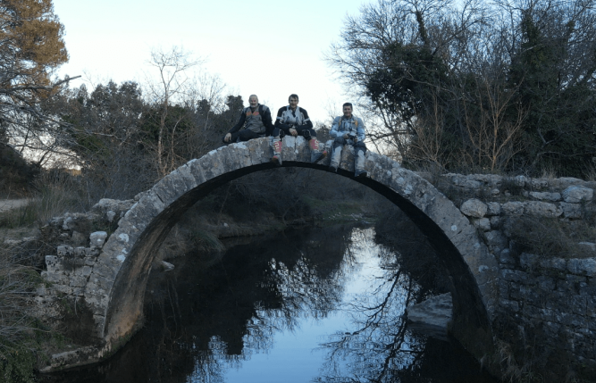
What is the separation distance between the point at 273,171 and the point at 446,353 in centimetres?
1648

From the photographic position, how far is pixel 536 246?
556cm

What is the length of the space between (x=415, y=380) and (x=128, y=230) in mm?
4625

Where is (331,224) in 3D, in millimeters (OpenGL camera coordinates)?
(1957, -1961, -27017)

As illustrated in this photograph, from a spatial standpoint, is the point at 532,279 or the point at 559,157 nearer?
the point at 532,279

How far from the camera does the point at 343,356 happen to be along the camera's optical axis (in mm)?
7305

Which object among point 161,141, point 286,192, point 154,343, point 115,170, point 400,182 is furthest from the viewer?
point 286,192

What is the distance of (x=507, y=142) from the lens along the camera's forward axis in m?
10.2

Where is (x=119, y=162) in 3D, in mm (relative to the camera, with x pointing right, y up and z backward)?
(-5244, 864, -13394)

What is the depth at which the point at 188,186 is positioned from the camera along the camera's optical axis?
257 inches

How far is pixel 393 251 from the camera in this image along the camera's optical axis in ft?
58.2

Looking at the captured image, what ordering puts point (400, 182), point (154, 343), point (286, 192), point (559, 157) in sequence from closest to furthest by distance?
point (400, 182) → point (154, 343) → point (559, 157) → point (286, 192)

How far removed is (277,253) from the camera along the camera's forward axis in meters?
17.1

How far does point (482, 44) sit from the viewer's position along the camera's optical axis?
39.8 ft

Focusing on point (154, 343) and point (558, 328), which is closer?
point (558, 328)

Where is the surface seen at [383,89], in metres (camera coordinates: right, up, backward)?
(2.41, 2.86, -12.85)

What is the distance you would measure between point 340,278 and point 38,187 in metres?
8.36

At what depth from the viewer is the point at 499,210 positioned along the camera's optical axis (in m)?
6.20

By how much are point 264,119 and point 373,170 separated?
1.84 m

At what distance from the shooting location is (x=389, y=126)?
42.8 ft

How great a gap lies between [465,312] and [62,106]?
12259 millimetres

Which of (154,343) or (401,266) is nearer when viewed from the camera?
(154,343)

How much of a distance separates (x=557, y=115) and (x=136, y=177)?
450 inches
